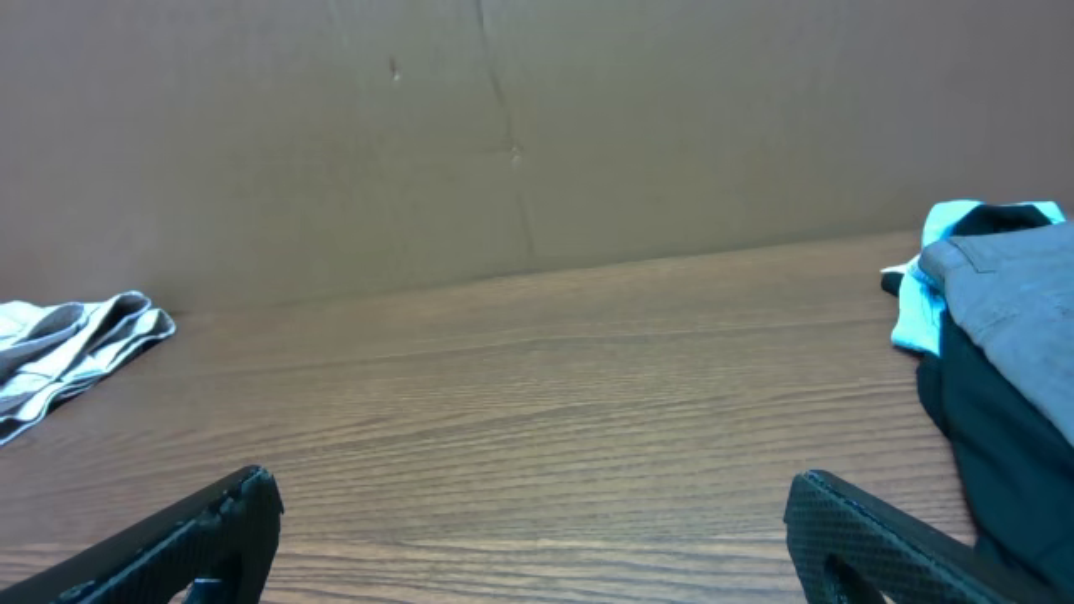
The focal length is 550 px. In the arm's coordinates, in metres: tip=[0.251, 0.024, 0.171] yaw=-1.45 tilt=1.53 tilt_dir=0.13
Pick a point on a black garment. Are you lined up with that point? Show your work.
Black garment: at (1012, 450)
Where the gripper would land, going straight down: below the picture
Offset right in the picture ≈ 0.219 m
Offset up in the picture ≈ 0.143 m
Picture right, in the arm's axes = (cos(yaw), sin(yaw)) = (cos(-1.45), sin(-1.45)) = (0.121, -0.993)
Picture up, in the arm's axes = (-sin(yaw), cos(yaw)) = (0.993, 0.121)
Move = offset right × picture right + offset up × picture up = 0.219 × (0.121, -0.993) + 0.143 × (0.993, 0.121) = (0.168, -0.200) m
Goal = tip + move = (0.251, 0.024) + (0.168, -0.200) = (0.419, -0.176) m
Distance to move = √(0.168² + (-0.200)²) = 0.261 m
Lined up (within 0.02 m)? 0.261 ≥ 0.02, so no
